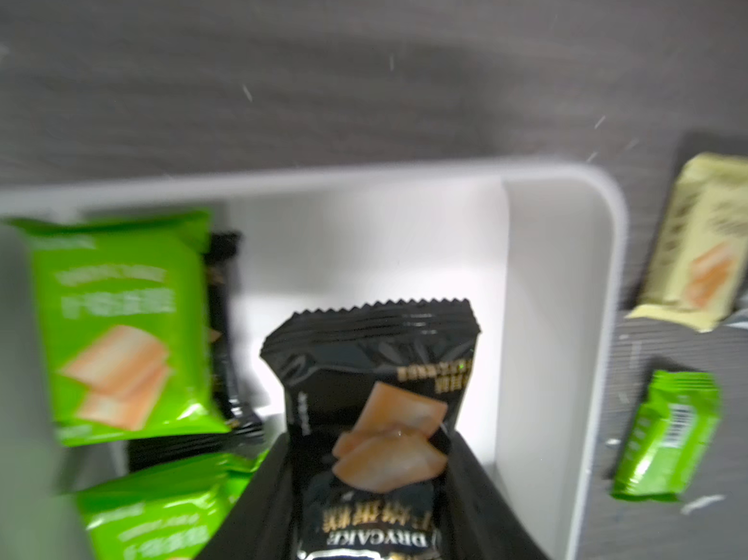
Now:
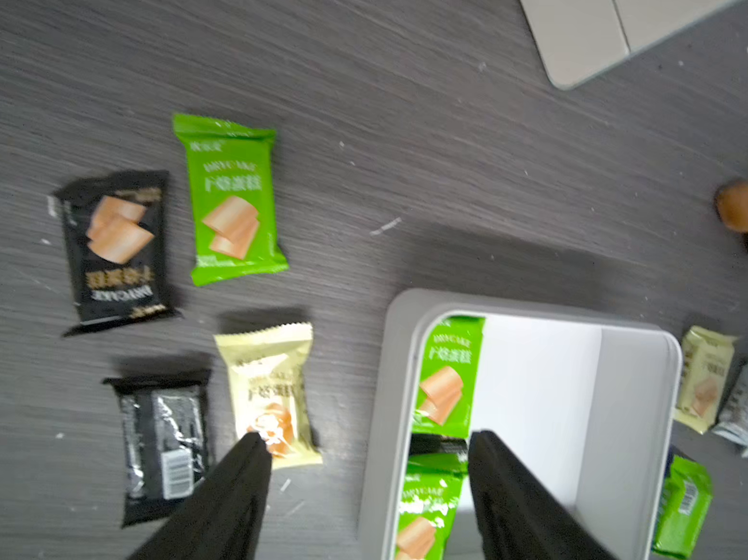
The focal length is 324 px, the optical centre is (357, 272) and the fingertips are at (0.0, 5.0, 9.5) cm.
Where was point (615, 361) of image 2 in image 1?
[530, 242]
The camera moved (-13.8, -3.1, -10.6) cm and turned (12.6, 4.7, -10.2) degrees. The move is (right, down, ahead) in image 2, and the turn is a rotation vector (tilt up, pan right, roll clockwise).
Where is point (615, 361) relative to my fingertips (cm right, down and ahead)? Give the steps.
Match in image 1: (530, 242)
Lens distortion: small
Corrected for the turn = (530, 242) rotated by (-12.6, -4.7, 10.2) degrees = (496, 341)
Shift in x = 496 - 615 = -119 px
Pixels from centre = 496 - 357 = 139 px
Depth = (focal length * move right - pixels from centre * move ahead) / shift = (324 * (-13.8) - 139 * (-10.6)) / (-119) = (-4471.2 - (-1473.4)) / (-119) = -2997.8 / (-119) = 25.2 cm
Right of the camera ≈ 20.1 cm
Down from the camera ≈ 6.5 cm
From the fingertips = (right, down, depth) - fingertips = (20.1, 6.5, 25.2) - (0.0, 5.0, 9.5) = (20.1, 1.5, 15.7) cm
Would the fingertips close on that exact spot? no
